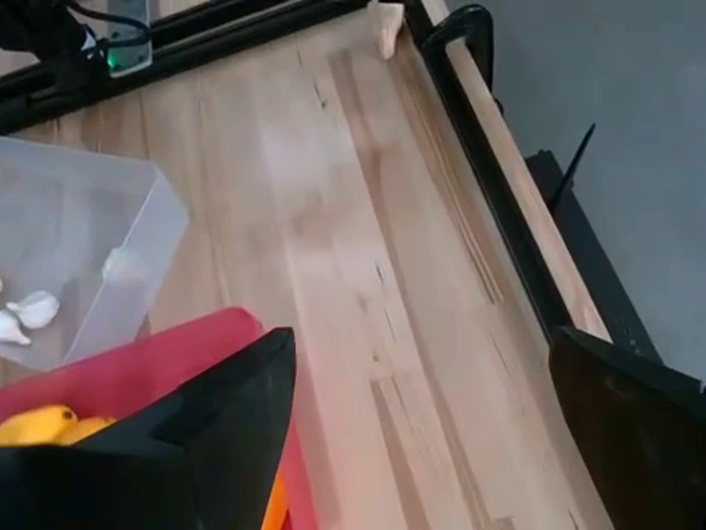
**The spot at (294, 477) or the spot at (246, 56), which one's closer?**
The closer one is the spot at (294, 477).

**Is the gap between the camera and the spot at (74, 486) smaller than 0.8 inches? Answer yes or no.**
No

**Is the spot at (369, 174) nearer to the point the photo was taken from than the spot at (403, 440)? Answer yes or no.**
No

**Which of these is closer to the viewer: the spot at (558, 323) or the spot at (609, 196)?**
Pretty sure it's the spot at (558, 323).

